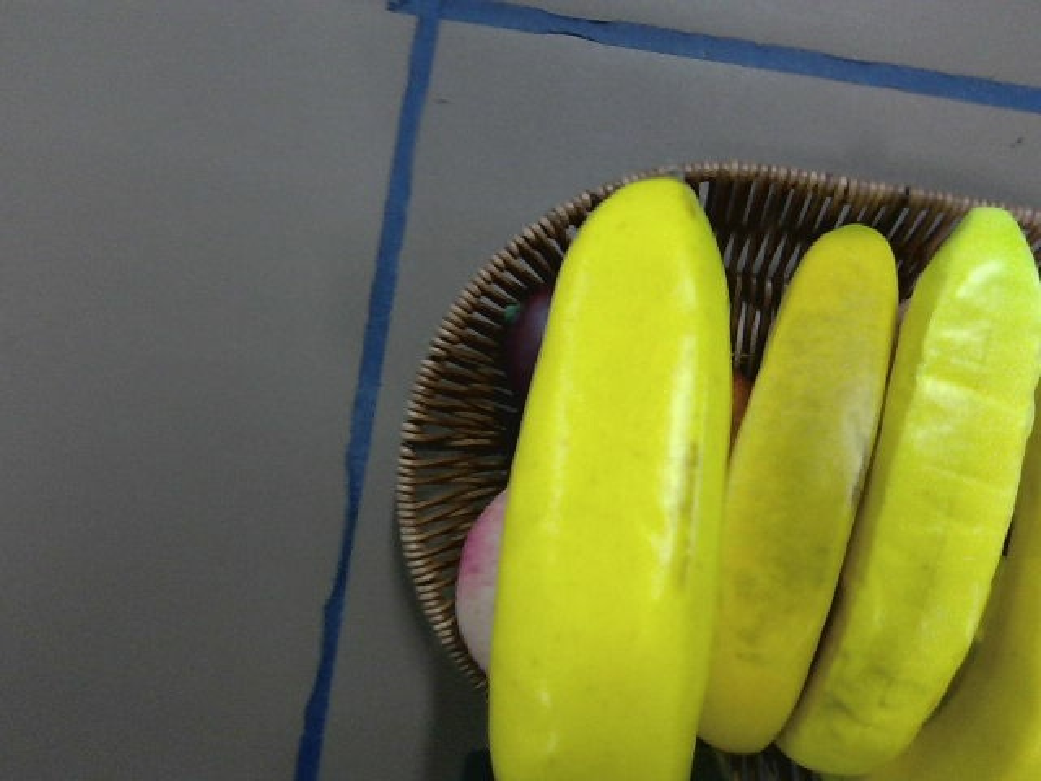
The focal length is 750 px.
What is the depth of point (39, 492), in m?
0.329
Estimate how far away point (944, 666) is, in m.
0.200
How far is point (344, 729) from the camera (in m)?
0.328
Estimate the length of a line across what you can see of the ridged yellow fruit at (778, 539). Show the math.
Physical size: about 17.5 cm
Edges: (724, 750), (861, 225)
Size in pixels = sqrt((861 - 724)^2 + (750 - 225)^2) = 543 px
